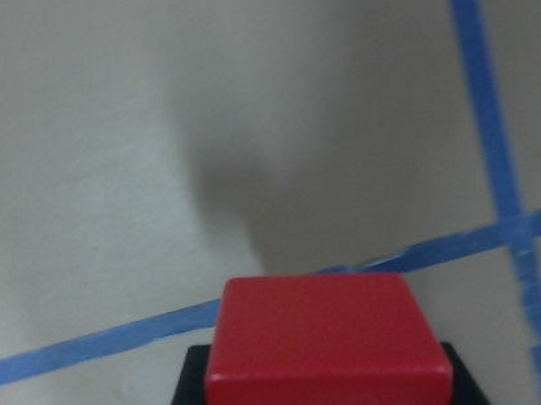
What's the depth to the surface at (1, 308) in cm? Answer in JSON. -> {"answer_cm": 22.8}
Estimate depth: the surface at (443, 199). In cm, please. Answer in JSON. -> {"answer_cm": 21.9}
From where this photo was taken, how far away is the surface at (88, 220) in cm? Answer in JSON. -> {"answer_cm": 22.0}
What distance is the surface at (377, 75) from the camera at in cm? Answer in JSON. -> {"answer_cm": 20.9}
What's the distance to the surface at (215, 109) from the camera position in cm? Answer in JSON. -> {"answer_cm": 21.2}
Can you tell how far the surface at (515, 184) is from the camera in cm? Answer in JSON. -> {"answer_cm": 21.8}
